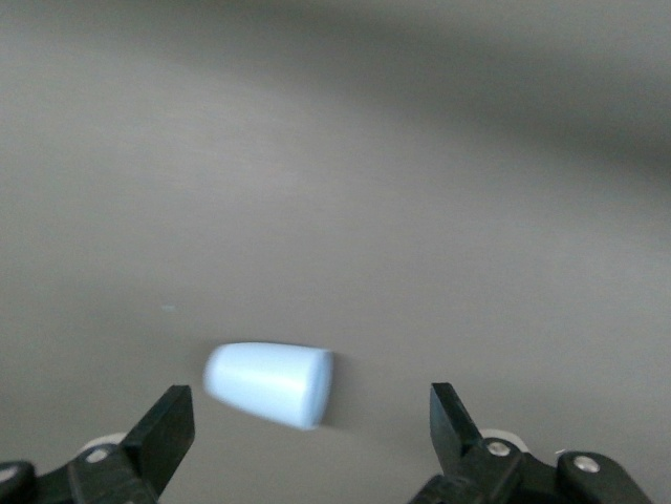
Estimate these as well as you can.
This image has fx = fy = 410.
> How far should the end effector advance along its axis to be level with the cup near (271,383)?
223 millimetres
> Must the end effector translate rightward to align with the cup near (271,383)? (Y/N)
N
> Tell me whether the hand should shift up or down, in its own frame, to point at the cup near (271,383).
down
